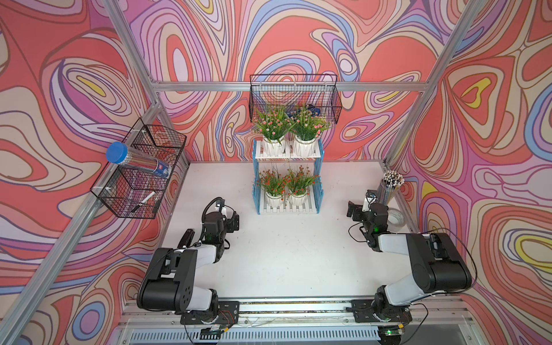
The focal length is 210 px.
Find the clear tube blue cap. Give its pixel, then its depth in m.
(118, 152), 0.638 m
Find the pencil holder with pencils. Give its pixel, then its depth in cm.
(392, 180), 90.0 cm
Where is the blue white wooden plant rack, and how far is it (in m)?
(290, 182), 0.928 m
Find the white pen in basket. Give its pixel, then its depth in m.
(152, 194), 0.762 m
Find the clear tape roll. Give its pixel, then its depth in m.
(396, 218), 0.987 m
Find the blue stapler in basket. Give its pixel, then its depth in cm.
(314, 110), 87.3 cm
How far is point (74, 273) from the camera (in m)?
0.576
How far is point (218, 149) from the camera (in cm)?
120.2
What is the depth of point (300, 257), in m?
0.882
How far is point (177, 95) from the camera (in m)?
0.952
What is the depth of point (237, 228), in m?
0.880
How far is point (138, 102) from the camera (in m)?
0.843
